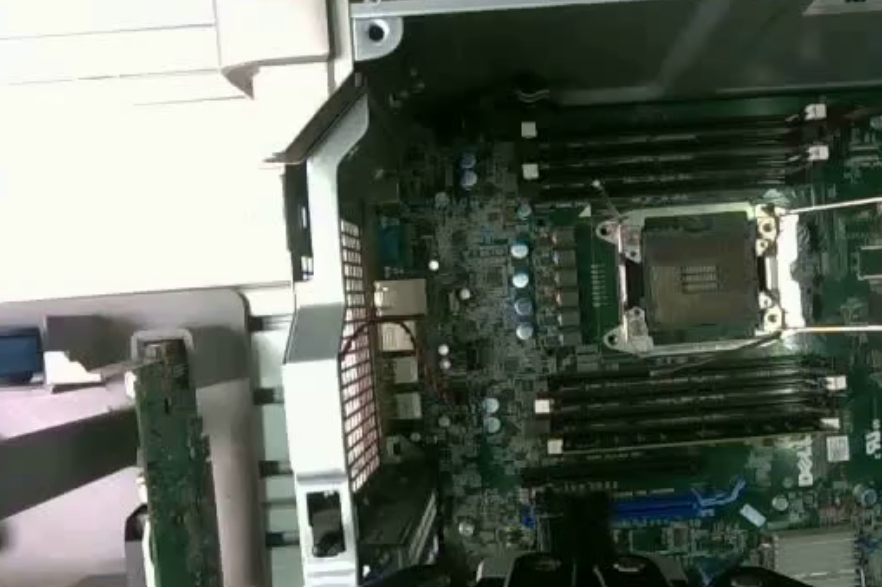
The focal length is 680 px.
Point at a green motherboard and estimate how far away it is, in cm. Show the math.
Position in the image: (709, 328)
Opposite edges: (663, 105), (689, 571)
Span in the image = √((689 - 663)² + (571 - 105)²) = 467 px
Real span ≈ 24.2 cm
Depth = focal length × real span / span in the image = 680 × 24.2 / 467 = 35.2 cm
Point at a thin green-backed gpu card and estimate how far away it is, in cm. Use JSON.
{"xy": [177, 499], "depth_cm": 31.0}
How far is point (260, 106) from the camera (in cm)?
20.3
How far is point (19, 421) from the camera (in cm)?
36.3
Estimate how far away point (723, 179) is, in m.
0.35
